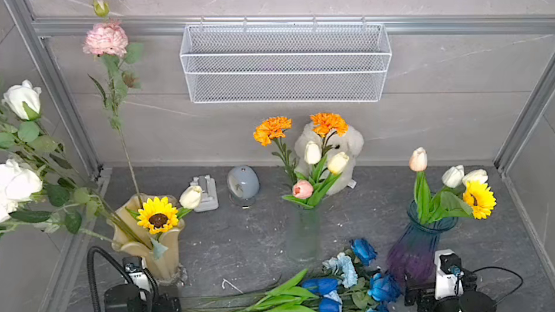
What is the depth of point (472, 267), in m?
1.022
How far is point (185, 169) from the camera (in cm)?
123.4
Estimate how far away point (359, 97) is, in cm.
97.0
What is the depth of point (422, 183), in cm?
85.7
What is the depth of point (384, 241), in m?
1.070
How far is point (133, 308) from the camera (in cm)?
71.1
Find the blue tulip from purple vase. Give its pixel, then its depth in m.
(291, 301), 0.878 m
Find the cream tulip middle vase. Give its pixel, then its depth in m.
(312, 154), 0.830 m
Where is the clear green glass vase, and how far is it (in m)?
(304, 224), 0.942 m
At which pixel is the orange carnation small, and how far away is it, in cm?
(274, 128), 80.9 cm
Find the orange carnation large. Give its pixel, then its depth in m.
(324, 123), 0.829 m
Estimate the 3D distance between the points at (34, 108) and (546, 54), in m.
1.094
